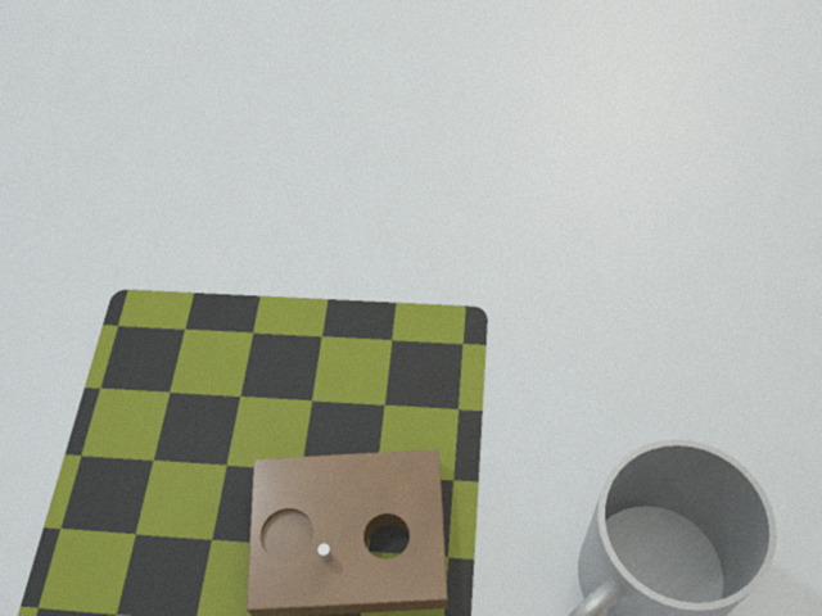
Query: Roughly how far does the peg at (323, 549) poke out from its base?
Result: approx. 1.5 centimeters
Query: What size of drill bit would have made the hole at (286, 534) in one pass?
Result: approx. 2.8 centimeters
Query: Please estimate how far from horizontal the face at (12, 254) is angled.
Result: approx. 0 degrees
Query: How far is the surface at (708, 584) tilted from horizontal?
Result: approx. 0 degrees
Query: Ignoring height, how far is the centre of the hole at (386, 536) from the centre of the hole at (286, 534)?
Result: approx. 5.3 centimeters
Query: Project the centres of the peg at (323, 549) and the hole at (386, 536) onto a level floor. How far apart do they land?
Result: approx. 3.3 centimeters
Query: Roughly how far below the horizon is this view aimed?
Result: approx. 59 degrees
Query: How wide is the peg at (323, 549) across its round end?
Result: approx. 0.6 centimeters
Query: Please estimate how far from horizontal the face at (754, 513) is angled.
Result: approx. 90 degrees
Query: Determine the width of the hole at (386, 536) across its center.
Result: approx. 2.5 centimeters
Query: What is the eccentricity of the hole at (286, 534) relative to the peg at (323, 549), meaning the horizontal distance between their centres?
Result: approx. 2.6 centimeters
